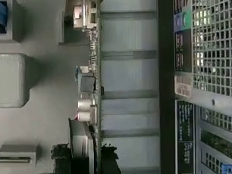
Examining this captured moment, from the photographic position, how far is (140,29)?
0.30 meters

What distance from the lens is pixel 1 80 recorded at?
0.482 feet

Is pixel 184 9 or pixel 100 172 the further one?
pixel 184 9

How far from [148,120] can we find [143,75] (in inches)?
1.82

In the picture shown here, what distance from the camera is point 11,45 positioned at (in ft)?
0.92

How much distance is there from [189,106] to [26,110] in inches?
6.23

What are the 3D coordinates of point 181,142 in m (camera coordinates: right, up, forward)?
(0.062, -0.053, 0.303)

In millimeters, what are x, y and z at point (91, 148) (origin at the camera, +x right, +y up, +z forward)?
(-11, -28, 139)

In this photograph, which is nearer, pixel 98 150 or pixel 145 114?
pixel 98 150

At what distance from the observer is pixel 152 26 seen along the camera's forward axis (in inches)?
11.93

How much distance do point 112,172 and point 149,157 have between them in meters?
0.20

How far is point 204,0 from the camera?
229 millimetres

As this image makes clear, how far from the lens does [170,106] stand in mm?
299

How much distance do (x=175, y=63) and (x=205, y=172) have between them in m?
0.10

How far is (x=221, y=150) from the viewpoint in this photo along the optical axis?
25.3 centimetres

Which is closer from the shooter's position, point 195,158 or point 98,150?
point 98,150

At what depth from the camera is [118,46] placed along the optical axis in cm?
30.1
